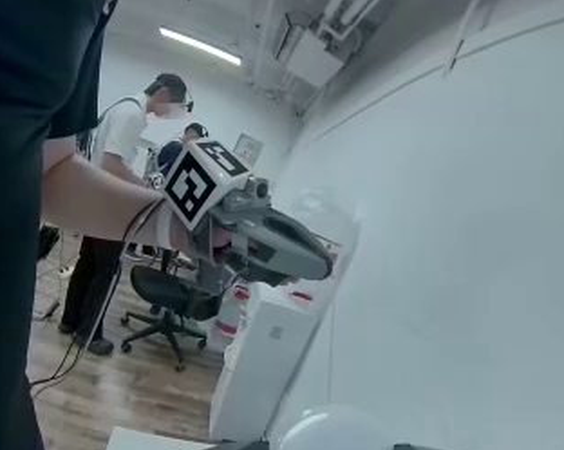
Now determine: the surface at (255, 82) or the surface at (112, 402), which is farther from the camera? The surface at (255, 82)
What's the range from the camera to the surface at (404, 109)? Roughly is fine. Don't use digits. Five feet
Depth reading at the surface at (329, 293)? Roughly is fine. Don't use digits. Four feet
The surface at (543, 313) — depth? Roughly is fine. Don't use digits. One foot
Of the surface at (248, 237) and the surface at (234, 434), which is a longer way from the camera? The surface at (234, 434)
